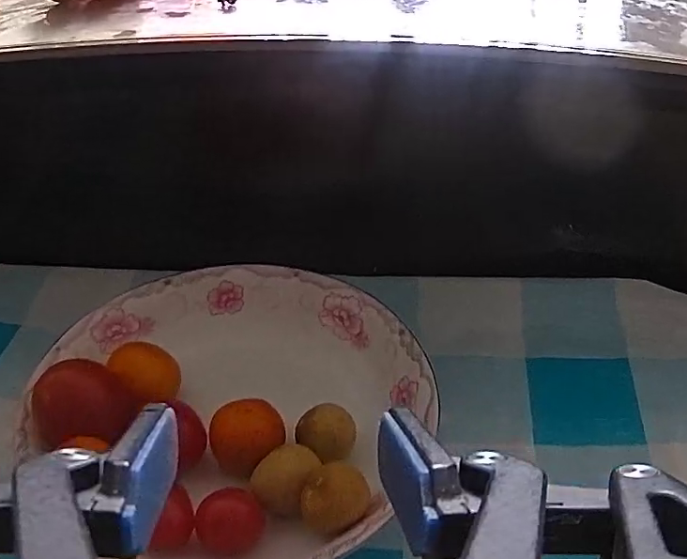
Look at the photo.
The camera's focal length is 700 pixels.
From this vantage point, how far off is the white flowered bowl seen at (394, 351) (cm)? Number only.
31.8
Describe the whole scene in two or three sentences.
A white plate with pink flowers near its rim holds several round red, orange and yellowish-green items that look like fruit or tomatoes. It sits on a teal and white checked cloth, with a dark surface behind it and a bright, shiny area at the top. Two gripper jaws with blue pads reach in from the bottom of the view.
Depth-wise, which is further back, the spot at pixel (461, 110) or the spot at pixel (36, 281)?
spot at pixel (36, 281)
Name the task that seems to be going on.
Possibly picking up or placing fruit
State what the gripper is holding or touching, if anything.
Nothing that can be seen
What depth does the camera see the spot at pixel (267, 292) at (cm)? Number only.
35.7
